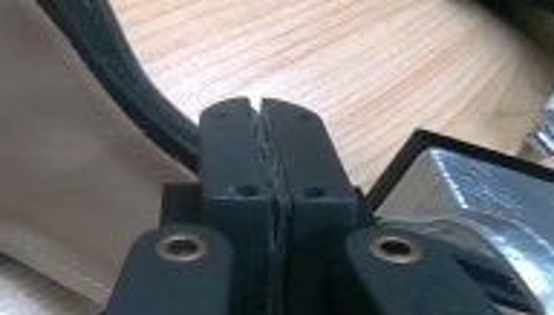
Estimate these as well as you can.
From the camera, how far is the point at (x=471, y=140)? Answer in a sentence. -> The depth of the point at (x=471, y=140) is 234 millimeters.
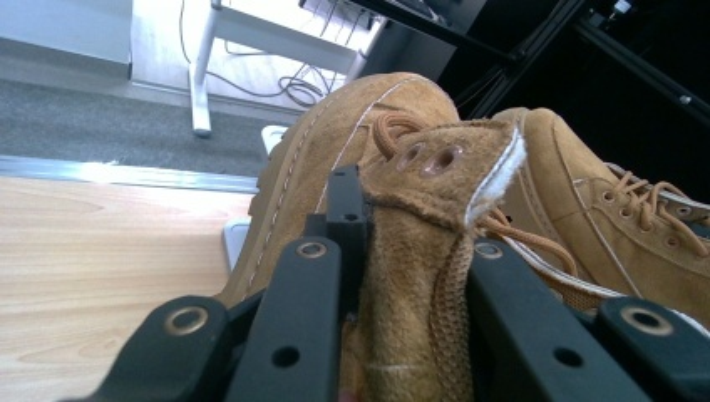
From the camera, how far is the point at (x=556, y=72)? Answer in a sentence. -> The depth of the point at (x=556, y=72) is 1373 millimeters.
